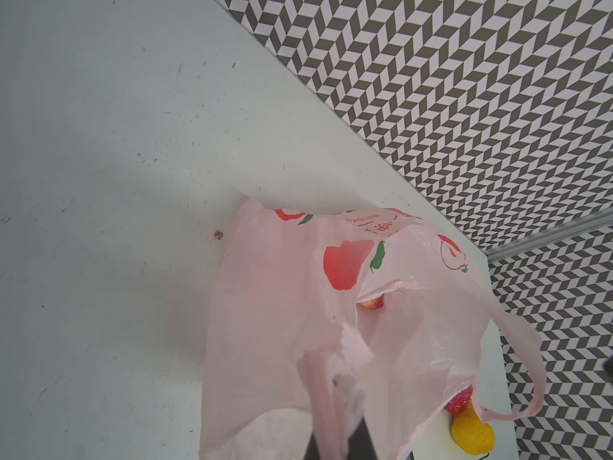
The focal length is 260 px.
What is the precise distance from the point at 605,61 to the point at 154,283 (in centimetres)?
79.5

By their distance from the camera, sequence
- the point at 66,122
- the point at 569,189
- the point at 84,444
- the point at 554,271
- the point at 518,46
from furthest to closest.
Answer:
1. the point at 554,271
2. the point at 569,189
3. the point at 518,46
4. the point at 66,122
5. the point at 84,444

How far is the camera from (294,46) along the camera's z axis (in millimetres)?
521

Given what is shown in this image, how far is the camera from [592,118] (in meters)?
0.515

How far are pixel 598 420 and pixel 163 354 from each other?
0.907m

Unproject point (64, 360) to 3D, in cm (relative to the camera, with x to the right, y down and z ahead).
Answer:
(-19.3, 9.9, 21.8)

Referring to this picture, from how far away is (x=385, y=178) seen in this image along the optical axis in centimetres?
60.2

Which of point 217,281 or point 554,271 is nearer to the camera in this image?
point 217,281

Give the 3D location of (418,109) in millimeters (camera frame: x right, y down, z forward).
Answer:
(251, -245, 565)

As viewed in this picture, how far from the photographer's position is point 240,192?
36.5 cm

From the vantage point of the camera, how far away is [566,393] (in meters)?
0.570

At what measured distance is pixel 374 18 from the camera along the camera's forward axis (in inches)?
18.38

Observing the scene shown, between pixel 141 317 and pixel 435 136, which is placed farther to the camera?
pixel 435 136

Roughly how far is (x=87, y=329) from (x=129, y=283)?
0.045 metres

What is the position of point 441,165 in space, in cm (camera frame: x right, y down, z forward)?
(35.6, -15.6, 65.4)

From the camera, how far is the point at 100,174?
0.282m

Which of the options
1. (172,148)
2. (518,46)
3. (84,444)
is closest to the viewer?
(84,444)

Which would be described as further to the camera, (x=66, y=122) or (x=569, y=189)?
(x=569, y=189)

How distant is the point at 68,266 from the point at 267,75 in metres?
0.400

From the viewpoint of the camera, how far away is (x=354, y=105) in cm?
58.0

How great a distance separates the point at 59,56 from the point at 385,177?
0.536m

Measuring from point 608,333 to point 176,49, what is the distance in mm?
1065

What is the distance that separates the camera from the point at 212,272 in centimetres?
30.6
